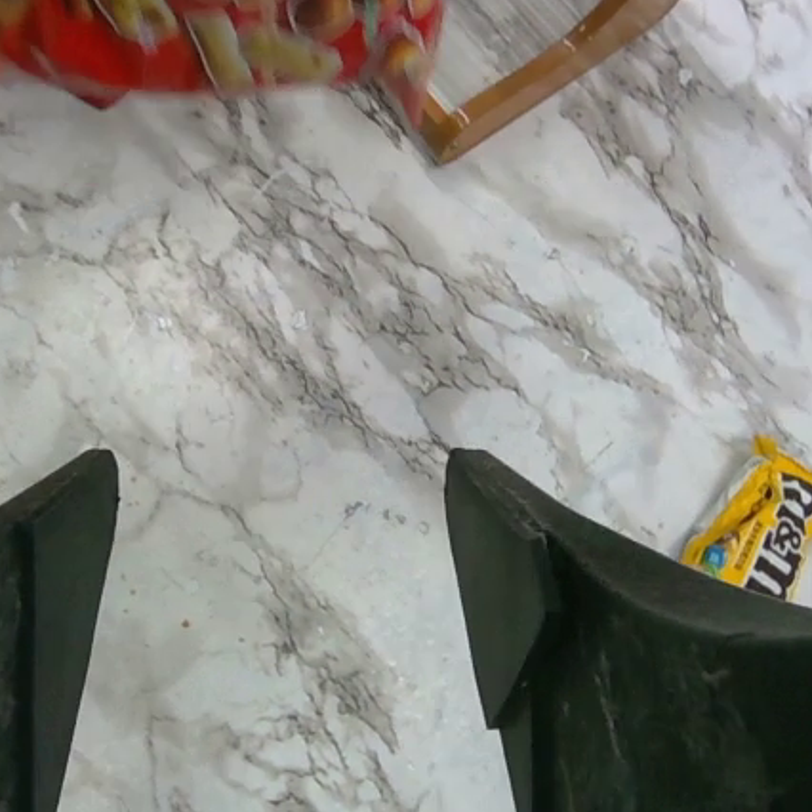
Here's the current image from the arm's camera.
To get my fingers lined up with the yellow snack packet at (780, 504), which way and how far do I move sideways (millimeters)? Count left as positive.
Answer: -234
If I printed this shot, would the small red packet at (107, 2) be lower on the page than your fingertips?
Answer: No
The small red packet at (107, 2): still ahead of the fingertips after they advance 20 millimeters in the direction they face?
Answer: Yes
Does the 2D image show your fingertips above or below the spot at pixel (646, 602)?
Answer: Above
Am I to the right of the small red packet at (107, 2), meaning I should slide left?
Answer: Yes
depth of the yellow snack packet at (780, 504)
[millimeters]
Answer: 361
